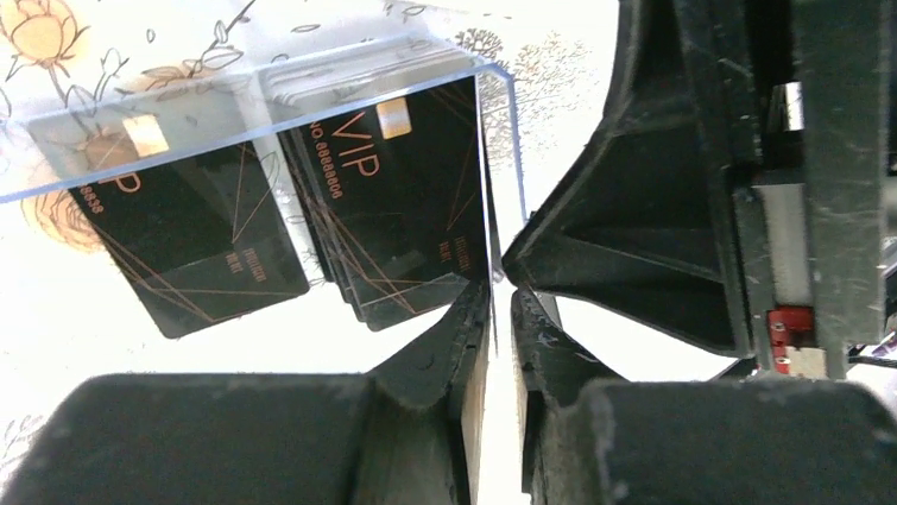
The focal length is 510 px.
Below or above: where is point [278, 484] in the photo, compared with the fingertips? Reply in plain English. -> Point [278, 484] appears below the fingertips in the photo.
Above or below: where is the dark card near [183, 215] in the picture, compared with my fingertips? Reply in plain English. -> In the picture, the dark card near [183, 215] is above the fingertips.
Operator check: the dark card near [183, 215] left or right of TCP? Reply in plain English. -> Horizontally, the dark card near [183, 215] is offset from the gripper to the left.
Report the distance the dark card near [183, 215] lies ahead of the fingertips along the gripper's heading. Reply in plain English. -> Along the gripper's pointing direction, the dark card near [183, 215] lies ahead of the fingertips by 1.2 in.
